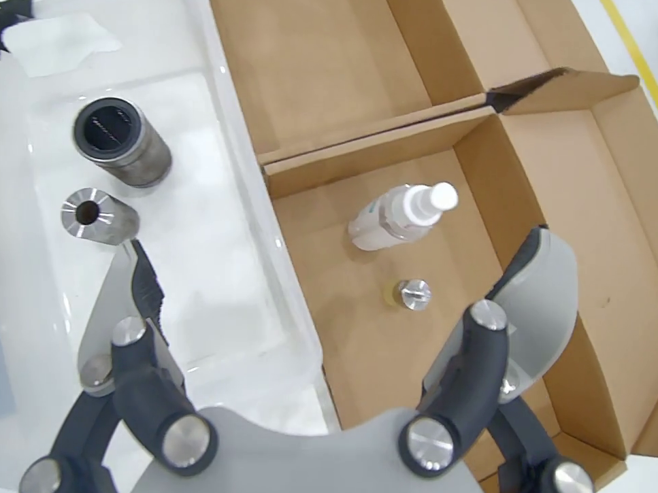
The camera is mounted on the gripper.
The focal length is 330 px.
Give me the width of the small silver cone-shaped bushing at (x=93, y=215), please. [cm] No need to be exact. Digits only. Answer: 4
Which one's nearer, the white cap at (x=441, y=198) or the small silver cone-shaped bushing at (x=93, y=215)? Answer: white cap
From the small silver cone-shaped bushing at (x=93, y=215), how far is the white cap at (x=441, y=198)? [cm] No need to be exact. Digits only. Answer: 25
